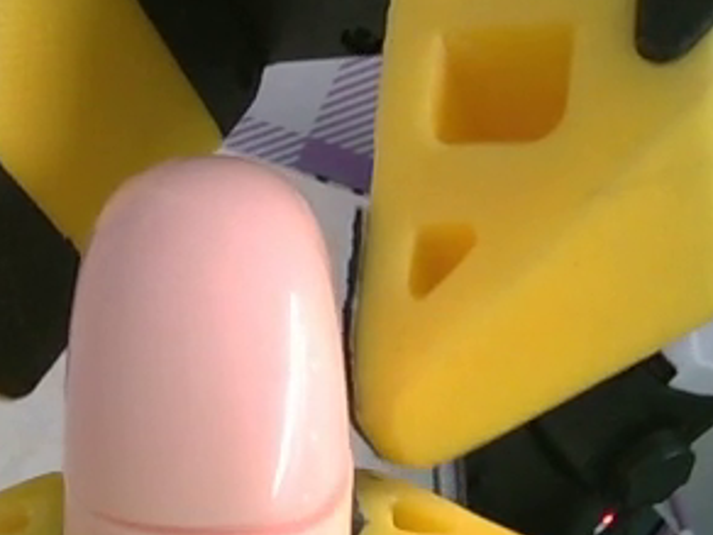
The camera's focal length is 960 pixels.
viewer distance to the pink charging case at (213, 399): 6 centimetres
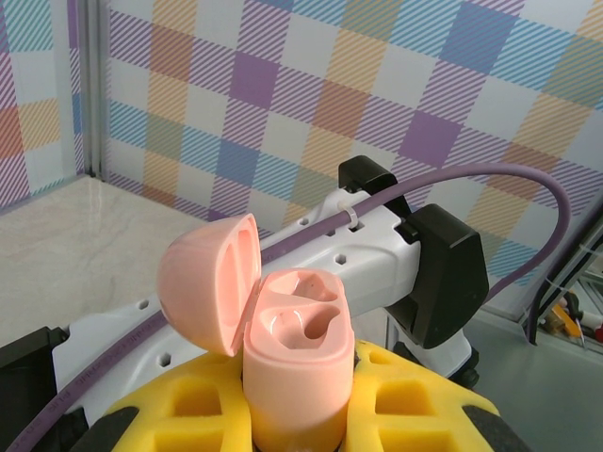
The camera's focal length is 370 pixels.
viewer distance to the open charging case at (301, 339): 7 centimetres
